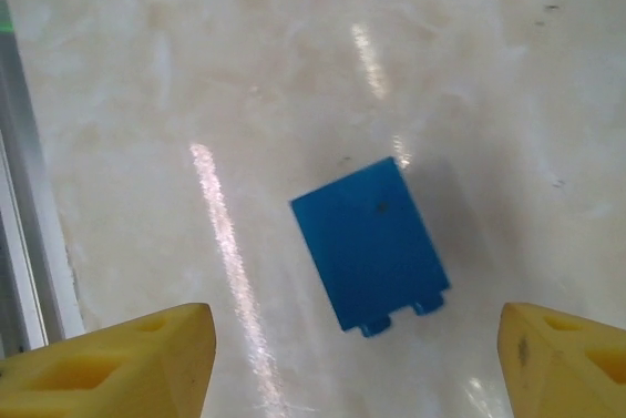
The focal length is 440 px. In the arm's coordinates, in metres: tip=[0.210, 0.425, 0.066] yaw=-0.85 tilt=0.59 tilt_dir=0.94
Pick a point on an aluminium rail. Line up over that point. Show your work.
Aluminium rail: at (22, 223)
Spot straight below the gripper: (368, 305)
Offset right in the picture ≈ -0.133 m
Offset up in the picture ≈ 0.021 m
Picture right, in the arm's axes = (cos(yaw), sin(yaw)) = (cos(-0.85), sin(-0.85)) = (0.660, -0.751)
Picture up, in the arm's axes = (-sin(yaw), cos(yaw)) = (0.751, 0.660)
Move = offset right × picture right + offset up × picture up = -0.133 × (0.660, -0.751) + 0.021 × (0.751, 0.660) = (-0.072, 0.114) m
Goal = tip + move = (0.210, 0.425) + (-0.072, 0.114) = (0.138, 0.539) m
Length of the move = √((-0.072)² + 0.114²) = 0.135 m
Lined up already (within 0.02 m)? 0.135 ≥ 0.02, so no
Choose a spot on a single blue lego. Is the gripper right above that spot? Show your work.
Single blue lego: at (369, 245)
Spot straight below the gripper: (368, 305)
Offset right in the picture ≈ 0.000 m
Offset up in the picture ≈ 0.016 m
Picture right, in the arm's axes = (cos(yaw), sin(yaw)) = (cos(-0.85), sin(-0.85)) = (0.660, -0.751)
Picture up, in the arm's axes = (-sin(yaw), cos(yaw)) = (0.751, 0.660)
Move = offset right × picture right + offset up × picture up = 0.000 × (0.660, -0.751) + 0.016 × (0.751, 0.660) = (0.012, 0.011) m
Goal = tip + move = (0.210, 0.425) + (0.012, 0.011) = (0.222, 0.436) m
Length of the move = √(0.012² + 0.011²) = 0.016 m
Lined up (within 0.02 m)? 0.016 < 0.02, so yes
